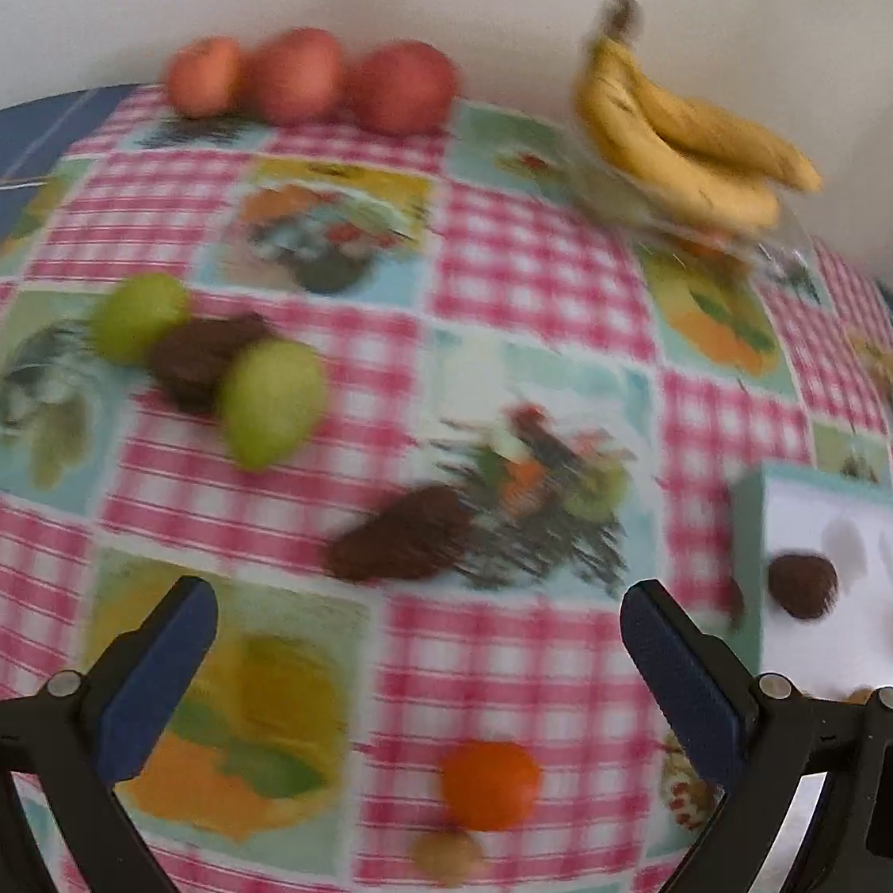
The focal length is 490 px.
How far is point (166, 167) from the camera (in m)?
0.256
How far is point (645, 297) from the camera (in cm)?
25.3
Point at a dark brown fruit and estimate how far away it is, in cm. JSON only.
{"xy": [413, 539], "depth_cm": 16.1}
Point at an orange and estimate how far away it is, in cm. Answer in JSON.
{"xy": [492, 782], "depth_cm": 12.7}
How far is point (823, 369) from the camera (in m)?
0.260
